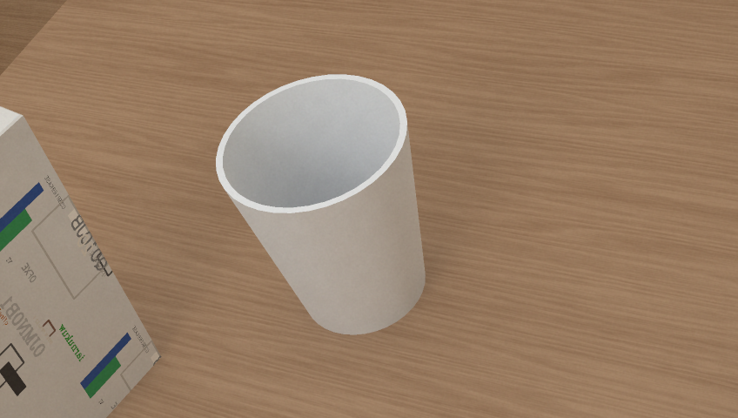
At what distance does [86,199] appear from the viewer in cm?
70.2

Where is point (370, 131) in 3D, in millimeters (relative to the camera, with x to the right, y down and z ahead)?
(1, -34, 581)

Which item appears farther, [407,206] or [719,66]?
[719,66]

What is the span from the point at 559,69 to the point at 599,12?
0.047 m

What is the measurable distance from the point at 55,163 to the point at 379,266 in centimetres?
25.2

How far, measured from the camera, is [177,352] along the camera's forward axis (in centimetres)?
61.1

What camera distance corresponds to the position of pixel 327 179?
604 millimetres

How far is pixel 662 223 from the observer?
594mm

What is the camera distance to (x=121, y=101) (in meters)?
0.754

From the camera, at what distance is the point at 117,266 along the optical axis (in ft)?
2.165

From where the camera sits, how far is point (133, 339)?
23.28 inches

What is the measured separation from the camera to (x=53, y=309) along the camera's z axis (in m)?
0.547

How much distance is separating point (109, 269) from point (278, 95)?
10.4 centimetres

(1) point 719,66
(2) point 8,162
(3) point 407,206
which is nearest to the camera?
(2) point 8,162

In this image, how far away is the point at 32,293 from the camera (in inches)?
21.08

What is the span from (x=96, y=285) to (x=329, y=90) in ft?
0.428

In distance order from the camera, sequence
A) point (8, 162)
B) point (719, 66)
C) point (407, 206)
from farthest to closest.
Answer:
point (719, 66) → point (407, 206) → point (8, 162)

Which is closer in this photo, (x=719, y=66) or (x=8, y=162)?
(x=8, y=162)

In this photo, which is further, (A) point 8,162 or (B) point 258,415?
(B) point 258,415

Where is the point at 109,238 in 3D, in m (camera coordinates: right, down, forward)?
(-0.133, 0.015, 0.676)

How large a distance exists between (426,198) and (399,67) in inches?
4.09

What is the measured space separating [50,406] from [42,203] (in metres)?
0.094

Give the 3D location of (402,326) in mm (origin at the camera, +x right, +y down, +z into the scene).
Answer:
(15, 52, 589)
